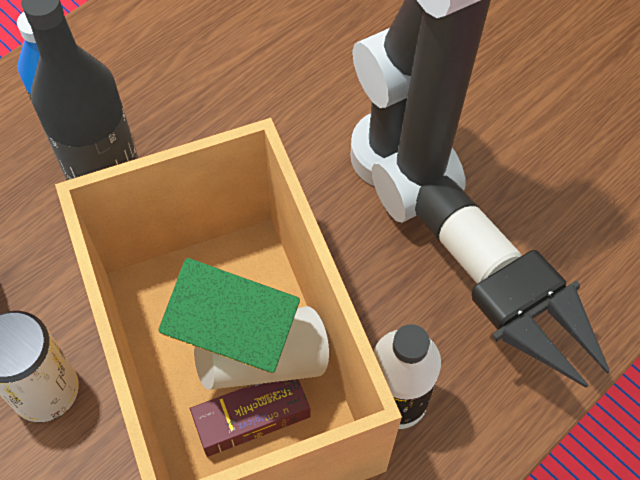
- Distance of pixel (x=270, y=234) from the lens? No need to be exact.
- Approximately 98cm.
- closest to cam between the bottle at (x=409, y=370) and pixel (x=494, y=115)?
- That's the bottle at (x=409, y=370).
- Where along the depth axis is the box at (x=249, y=414), counting from the camera? No need to be exact.
- Somewhere near 86cm.
- Pixel (x=17, y=471) is less than 180cm from camera, true? Return a boolean.
- True
- How much is the distance from the can at (x=34, y=369) to the bottle at (x=409, y=370)? No need to be exact.
- Roughly 32cm in a straight line.
- What's the distance from my viewpoint to the can at (x=34, y=369)? No need to be exact.
- Close to 78cm.
- Checking: how far is pixel (x=220, y=340) from my camera right now? No need to be exact.
- It's about 77cm away.
- Estimate how far from the lens pixel (x=539, y=353) is. No need to be exact.
- Looks like 82cm.
